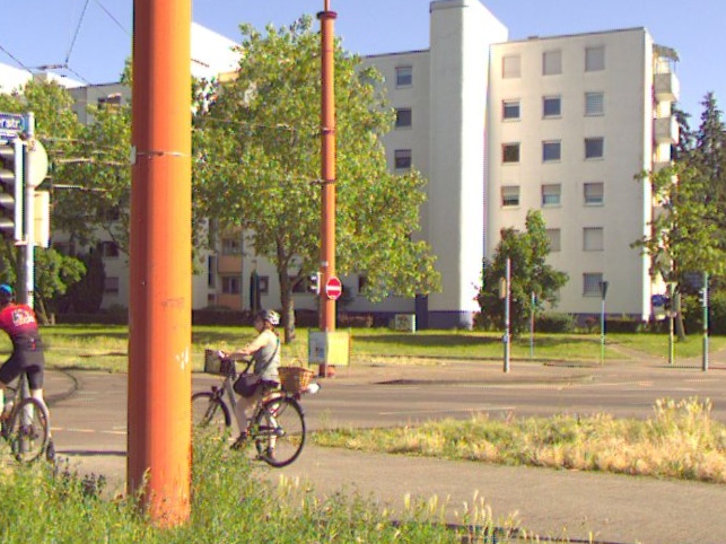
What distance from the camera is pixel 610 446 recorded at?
12.1 m

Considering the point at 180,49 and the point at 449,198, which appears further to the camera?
the point at 449,198

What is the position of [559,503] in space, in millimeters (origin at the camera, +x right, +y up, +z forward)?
(1564, -1812, 9272)

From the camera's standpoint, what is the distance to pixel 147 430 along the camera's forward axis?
24.3 ft

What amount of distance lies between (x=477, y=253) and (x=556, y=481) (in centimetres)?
5244

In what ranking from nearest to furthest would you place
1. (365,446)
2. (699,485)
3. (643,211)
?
1. (699,485)
2. (365,446)
3. (643,211)

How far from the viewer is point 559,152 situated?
74.0m

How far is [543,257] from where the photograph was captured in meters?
61.1

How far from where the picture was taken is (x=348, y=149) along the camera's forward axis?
56331 mm

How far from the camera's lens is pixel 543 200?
244 feet

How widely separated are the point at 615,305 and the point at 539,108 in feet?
43.2

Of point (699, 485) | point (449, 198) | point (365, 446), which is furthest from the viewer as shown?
point (449, 198)

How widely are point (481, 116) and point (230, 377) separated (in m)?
65.3

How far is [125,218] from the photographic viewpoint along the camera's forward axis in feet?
24.6

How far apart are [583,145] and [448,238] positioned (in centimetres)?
1211

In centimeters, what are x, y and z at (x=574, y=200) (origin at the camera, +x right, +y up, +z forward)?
(1318, 437, 7354)

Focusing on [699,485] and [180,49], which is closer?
[180,49]

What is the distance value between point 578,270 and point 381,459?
208 feet

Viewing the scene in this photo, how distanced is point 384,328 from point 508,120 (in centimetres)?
1881

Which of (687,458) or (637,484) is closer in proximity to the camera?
(637,484)

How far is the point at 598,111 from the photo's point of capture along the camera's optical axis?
73.2 metres

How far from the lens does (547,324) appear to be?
2534 inches

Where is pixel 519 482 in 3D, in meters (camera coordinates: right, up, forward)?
(1.38, -1.83, 10.24)
